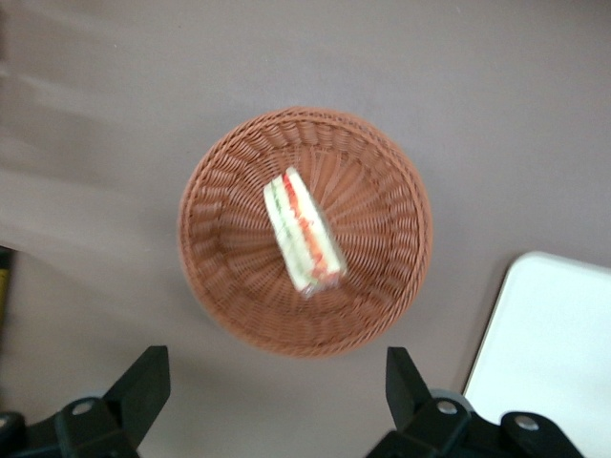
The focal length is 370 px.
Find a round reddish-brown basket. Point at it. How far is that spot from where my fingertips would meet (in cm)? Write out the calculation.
Where the fingertips would meet: pixel (280, 352), depth ≈ 16.3 cm
Round reddish-brown basket: pixel (366, 185), depth ≈ 45.8 cm
Forward = object depth − fingertip depth = 45.8 − 16.3 = 29.5 cm
Right of the fingertips ≈ 8.4 cm
Down from the fingertips ≈ -11.2 cm
Distance = √(forward² + right² + down²) = √(29.5² + 8.4² + (-11.2)²) = 32.7 cm
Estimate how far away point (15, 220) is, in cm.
48.6
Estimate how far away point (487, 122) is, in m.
0.456
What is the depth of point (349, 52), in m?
0.447
